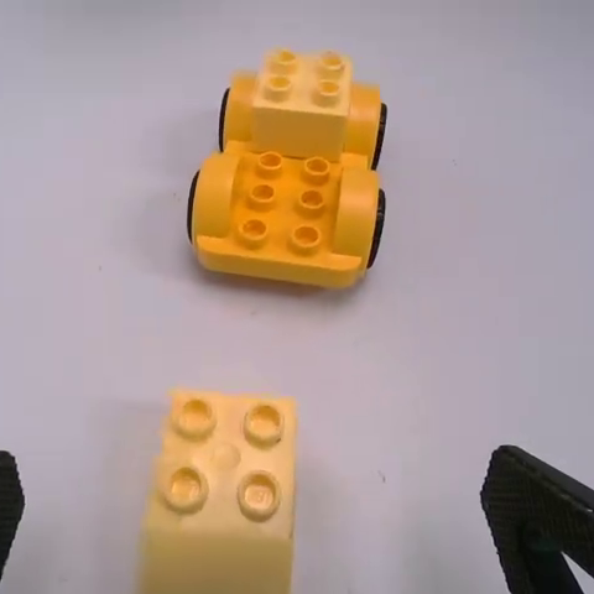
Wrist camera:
<question>what correction lines the end effector up with the pale block near x=224, y=495? horizontal and vertical
Give it in meters.</question>
<answer>Left by 0.006 meters, down by 0.008 meters</answer>
<question>If I'm looking through this camera, how far away is the light yellow block near x=303, y=105 (meters)?</question>
<answer>0.157 meters</answer>
<question>what in-plane offset gets the end effector aligned with the light yellow block near x=303, y=105 in the wrist cam view
Give it in meters.</question>
<answer>Right by 0.016 meters, up by 0.061 meters</answer>
